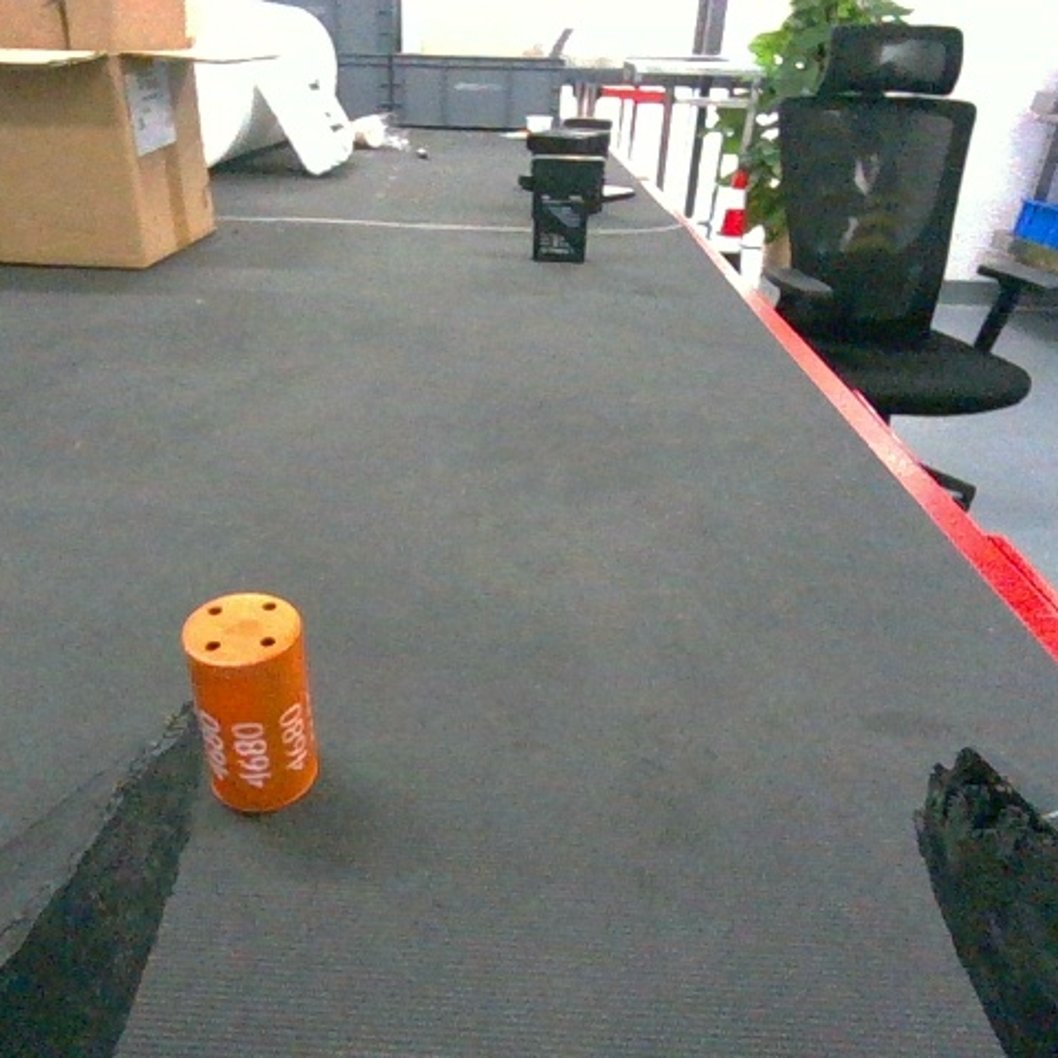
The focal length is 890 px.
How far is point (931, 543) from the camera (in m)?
0.580
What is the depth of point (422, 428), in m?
0.725
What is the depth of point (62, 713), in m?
0.411
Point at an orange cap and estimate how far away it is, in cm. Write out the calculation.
Pixel: (250, 702)
Opposite edges: (237, 593), (263, 812)
Span in the image = √((263 − 237)² + (812 − 593)²) = 221 px
Physical span ≈ 9.0 cm
Depth = focal length × physical span ÷ span in the image = 890 × 9.0 ÷ 221 = 36.2 cm
